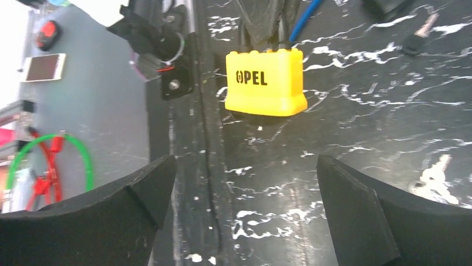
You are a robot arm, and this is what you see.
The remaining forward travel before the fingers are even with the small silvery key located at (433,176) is 6.2cm.
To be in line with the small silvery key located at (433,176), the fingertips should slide 22.7cm to the right.
